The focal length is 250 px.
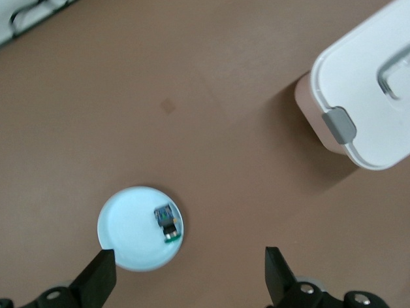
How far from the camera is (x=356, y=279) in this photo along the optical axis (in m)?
0.61

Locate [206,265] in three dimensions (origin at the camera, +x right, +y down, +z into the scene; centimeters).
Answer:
(0.4, 26.3, 59.0)

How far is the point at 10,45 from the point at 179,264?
0.60 meters

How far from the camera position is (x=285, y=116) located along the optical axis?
58.1 cm

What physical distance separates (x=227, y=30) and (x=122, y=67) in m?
0.24

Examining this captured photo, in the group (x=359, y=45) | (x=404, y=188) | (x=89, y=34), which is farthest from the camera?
(x=404, y=188)

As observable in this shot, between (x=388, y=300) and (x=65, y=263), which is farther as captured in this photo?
(x=388, y=300)

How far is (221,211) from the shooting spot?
0.58 meters

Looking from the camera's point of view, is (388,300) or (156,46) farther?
(388,300)

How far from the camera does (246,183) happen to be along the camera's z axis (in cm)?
58.4

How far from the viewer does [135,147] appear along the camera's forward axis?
564 millimetres

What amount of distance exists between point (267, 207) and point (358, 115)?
275mm

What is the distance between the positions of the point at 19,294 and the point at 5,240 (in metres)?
0.12

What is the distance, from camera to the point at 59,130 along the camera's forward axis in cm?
55.1

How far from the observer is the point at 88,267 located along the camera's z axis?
125mm

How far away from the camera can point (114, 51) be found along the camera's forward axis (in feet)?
1.80

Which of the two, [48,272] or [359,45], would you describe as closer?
[359,45]

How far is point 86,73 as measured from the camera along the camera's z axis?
0.55m

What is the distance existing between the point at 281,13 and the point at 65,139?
554mm

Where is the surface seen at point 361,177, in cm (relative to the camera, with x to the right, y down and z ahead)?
(37.7, 5.7, 60.1)

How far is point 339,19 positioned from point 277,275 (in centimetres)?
64.4

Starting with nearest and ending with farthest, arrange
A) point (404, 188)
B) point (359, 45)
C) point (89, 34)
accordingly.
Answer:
point (359, 45)
point (89, 34)
point (404, 188)

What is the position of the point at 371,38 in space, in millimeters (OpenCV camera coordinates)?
(285, -197, 429)
